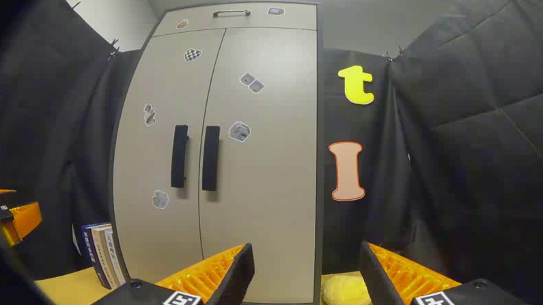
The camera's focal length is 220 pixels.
what is distance of the cabinet seen at 253,177 to the camera
a. 149.2 centimetres
b. 38.2 centimetres
c. 294.9 centimetres
d. 75.5 centimetres
b

Check: the spot at 310,159 nearer than 90 centimetres to camera?
a. No
b. Yes
b

Tell me how far it is between the spot at 471,61 and the cabinet seen at 253,177.
a. 35.2 centimetres
b. 141.7 centimetres
c. 284.3 centimetres
d. 70.7 centimetres
d

Distance of the spot at 253,84 from the lens?
a. 41.8 centimetres
b. 7.4 centimetres
c. 23.5 centimetres
d. 13.2 centimetres
a

The spot at 454,191 vs the spot at 218,222: is the first one farther from the camera?
a. Yes
b. No
a

